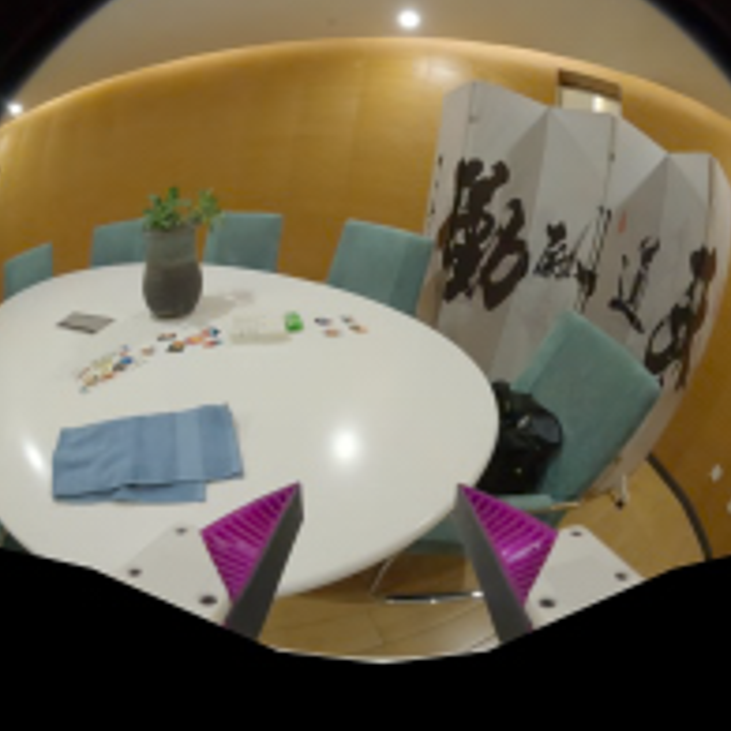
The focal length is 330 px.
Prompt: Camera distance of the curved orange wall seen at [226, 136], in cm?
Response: 226.3 centimeters.

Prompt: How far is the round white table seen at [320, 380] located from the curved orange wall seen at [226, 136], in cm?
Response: 291.6 centimeters.

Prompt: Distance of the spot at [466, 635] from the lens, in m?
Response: 0.803 meters.

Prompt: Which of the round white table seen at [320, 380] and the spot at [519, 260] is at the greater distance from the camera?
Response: The spot at [519, 260].

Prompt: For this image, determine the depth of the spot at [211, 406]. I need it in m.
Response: 0.535 meters.

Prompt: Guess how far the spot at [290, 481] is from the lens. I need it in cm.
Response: 46.4 centimeters.

